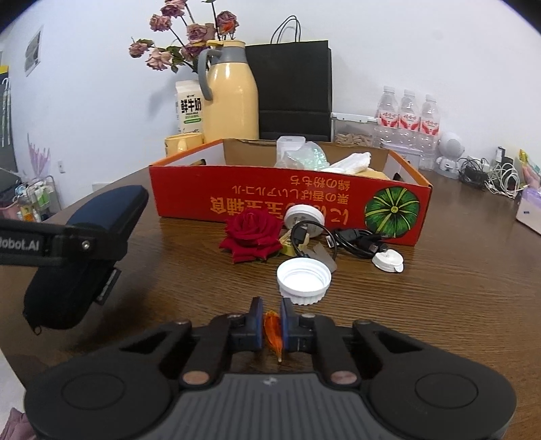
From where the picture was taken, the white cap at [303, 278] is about 19 cm away.
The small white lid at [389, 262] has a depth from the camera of 21 cm.
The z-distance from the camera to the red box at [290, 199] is 26 cm.
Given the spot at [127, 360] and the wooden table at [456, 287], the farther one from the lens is the wooden table at [456, 287].
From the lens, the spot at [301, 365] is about 14 cm away.
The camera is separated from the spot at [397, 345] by 7 cm.
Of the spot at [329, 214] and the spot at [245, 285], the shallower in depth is the spot at [245, 285].
